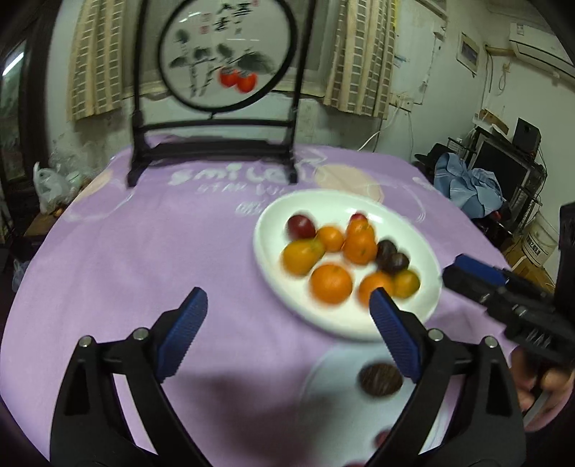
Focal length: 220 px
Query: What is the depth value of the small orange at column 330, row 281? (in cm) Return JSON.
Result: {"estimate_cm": 20.6}
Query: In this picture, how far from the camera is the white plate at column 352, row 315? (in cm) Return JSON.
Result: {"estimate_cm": 21.5}
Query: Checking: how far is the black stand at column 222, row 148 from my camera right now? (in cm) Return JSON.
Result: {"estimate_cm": 43.9}
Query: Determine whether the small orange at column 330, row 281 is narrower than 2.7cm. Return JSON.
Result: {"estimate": false}
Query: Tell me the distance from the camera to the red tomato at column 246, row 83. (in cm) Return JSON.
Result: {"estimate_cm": 34.2}
